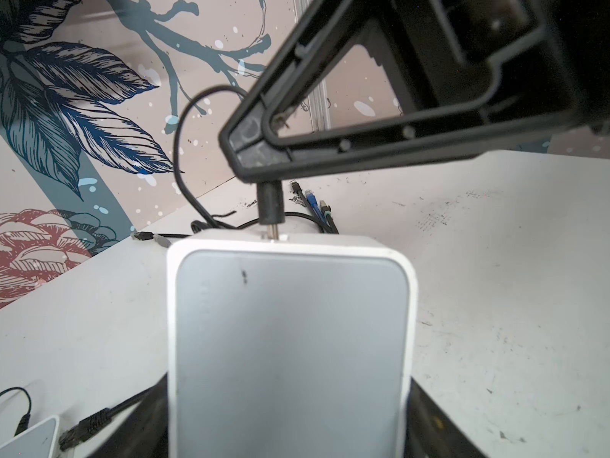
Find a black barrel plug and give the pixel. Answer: (271, 202)
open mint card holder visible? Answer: No
